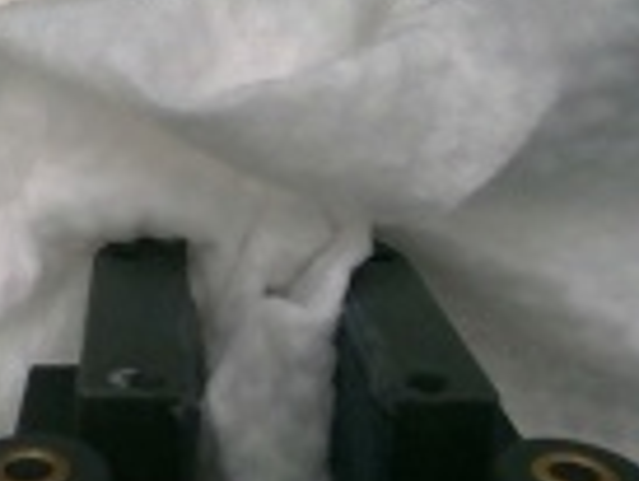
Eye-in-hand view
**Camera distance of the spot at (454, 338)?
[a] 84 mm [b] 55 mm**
a

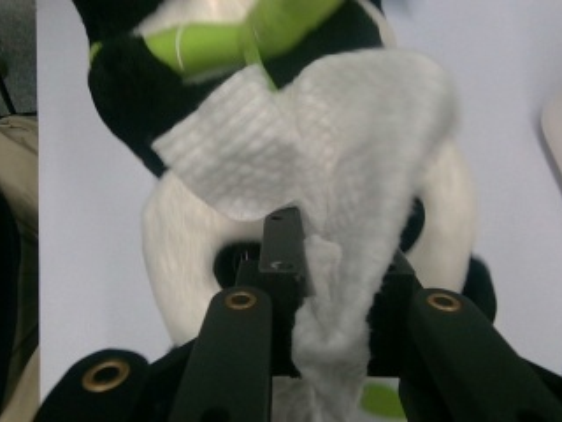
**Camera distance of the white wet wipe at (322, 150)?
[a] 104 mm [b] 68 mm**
a

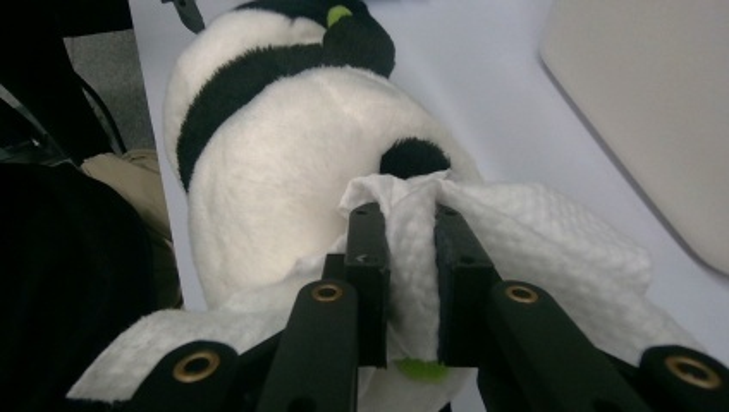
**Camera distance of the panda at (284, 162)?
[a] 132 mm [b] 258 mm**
a

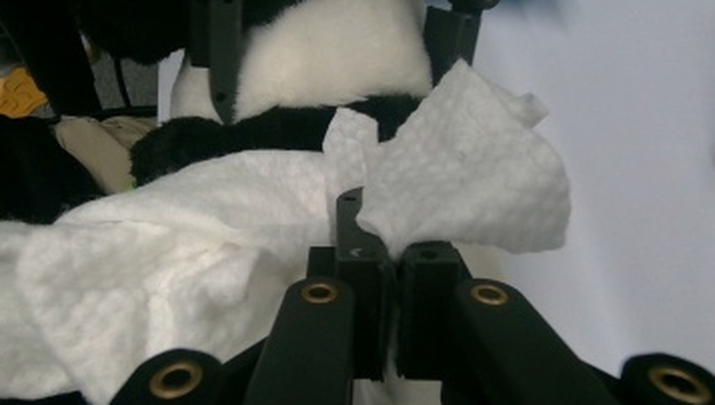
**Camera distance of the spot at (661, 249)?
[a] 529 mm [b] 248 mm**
b

